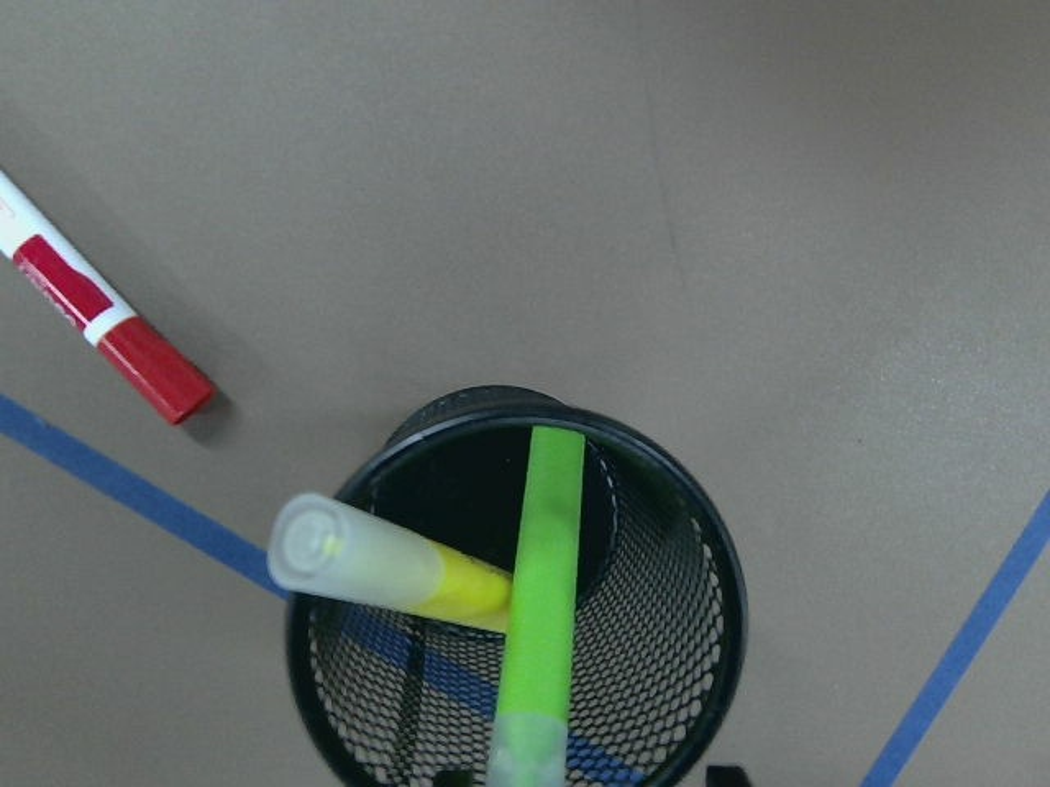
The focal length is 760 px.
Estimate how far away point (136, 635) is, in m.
0.233
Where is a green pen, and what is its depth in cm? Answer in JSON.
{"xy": [538, 609], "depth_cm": 16.0}
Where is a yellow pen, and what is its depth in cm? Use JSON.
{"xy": [384, 558], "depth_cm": 13.6}
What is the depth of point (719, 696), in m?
0.154
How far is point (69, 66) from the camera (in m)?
0.220
